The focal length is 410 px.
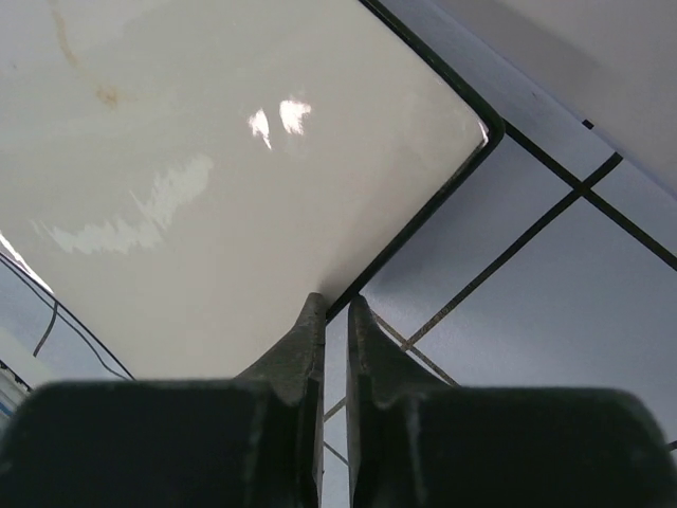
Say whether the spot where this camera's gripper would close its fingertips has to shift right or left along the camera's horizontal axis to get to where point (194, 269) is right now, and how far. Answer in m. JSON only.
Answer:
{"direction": "left", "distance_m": 0.068}

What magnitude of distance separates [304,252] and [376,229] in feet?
0.109

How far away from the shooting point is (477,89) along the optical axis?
11.8 cm

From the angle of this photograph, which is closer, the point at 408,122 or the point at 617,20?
the point at 617,20

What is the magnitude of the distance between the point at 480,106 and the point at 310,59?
5.7cm

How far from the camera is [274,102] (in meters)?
0.145

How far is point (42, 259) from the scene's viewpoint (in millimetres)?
238

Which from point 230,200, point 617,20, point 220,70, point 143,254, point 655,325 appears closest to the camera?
point 617,20

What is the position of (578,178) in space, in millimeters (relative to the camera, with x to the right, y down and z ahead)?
(67, -21, 116)

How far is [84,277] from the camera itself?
229 mm

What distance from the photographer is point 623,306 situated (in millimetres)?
124

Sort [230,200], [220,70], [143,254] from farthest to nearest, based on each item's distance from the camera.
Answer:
[143,254] > [230,200] > [220,70]

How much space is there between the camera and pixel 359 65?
12.9 centimetres

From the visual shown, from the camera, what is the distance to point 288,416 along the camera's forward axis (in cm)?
4.7

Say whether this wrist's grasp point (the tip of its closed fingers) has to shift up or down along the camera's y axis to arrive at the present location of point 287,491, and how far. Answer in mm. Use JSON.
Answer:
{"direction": "down", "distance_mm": 19}

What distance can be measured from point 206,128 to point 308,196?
0.049m

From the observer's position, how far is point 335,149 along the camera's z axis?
0.144m

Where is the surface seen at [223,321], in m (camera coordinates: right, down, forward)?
(-0.058, 0.033, 0.203)

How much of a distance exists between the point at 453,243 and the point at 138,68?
0.139 meters

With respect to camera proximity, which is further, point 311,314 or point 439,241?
point 439,241

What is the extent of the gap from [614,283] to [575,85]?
0.193 feet

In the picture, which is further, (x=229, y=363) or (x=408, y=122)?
(x=229, y=363)

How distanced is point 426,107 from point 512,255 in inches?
2.13

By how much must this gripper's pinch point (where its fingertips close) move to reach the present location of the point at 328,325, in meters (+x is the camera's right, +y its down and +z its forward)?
(-0.004, 0.014, 0.031)

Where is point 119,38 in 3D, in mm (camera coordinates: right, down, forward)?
(-86, -83, 159)

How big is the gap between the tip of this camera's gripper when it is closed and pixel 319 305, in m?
0.022

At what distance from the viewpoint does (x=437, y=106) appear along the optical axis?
0.410 ft
